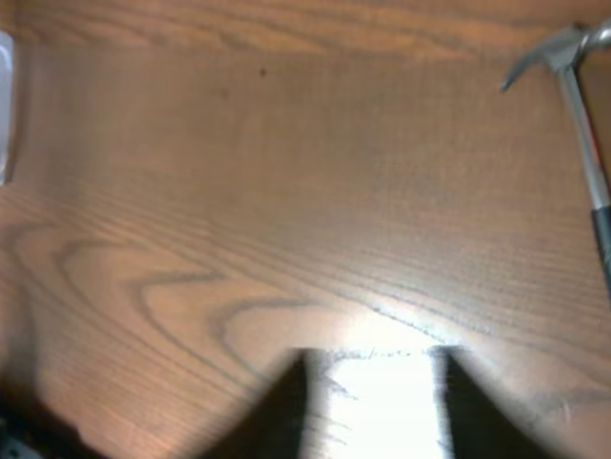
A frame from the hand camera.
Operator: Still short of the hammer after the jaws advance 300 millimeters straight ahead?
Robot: nope
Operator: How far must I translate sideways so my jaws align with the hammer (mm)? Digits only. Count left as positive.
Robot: -105
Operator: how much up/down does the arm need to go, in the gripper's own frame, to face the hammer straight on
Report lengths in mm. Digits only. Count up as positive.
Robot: 65
